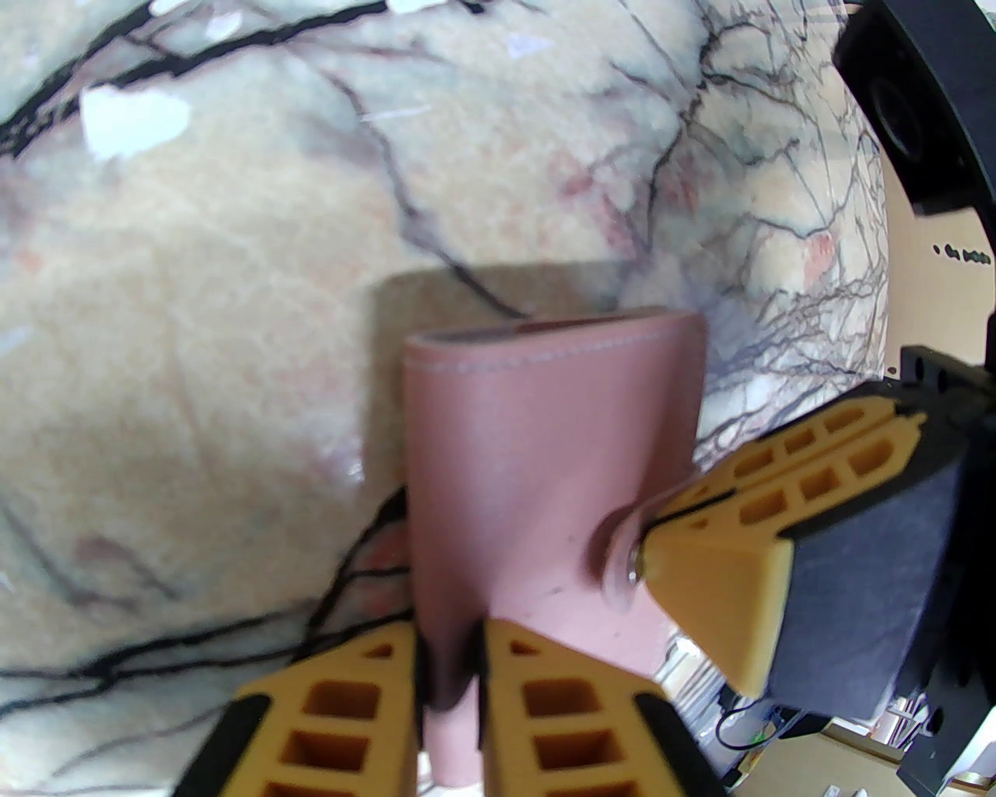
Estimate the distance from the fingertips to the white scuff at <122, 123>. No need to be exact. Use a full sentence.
The separation between the fingertips and the white scuff at <122, 123> measures 4 inches.
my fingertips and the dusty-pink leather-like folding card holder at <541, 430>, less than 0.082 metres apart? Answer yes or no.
yes
